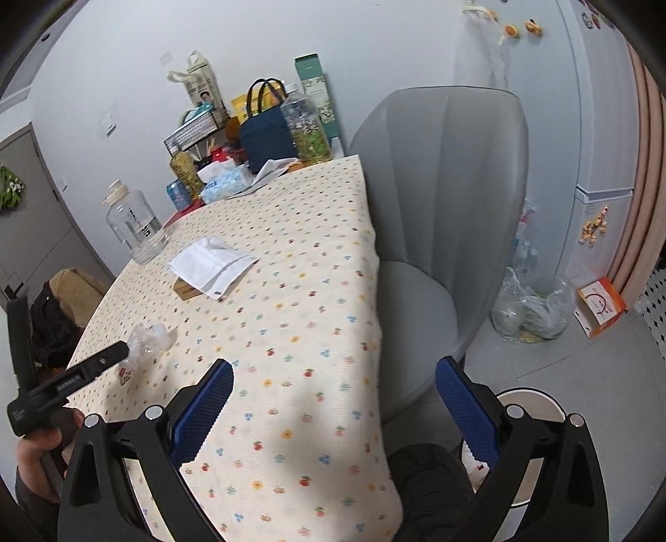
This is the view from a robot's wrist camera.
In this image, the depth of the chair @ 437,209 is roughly 51.8 cm.
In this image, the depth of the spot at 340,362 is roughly 19.8 cm.
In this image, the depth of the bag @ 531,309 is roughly 71.1 cm.
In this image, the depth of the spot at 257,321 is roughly 25.7 cm.
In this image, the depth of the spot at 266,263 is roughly 33.0 cm.
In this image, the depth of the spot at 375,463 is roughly 15.4 cm.
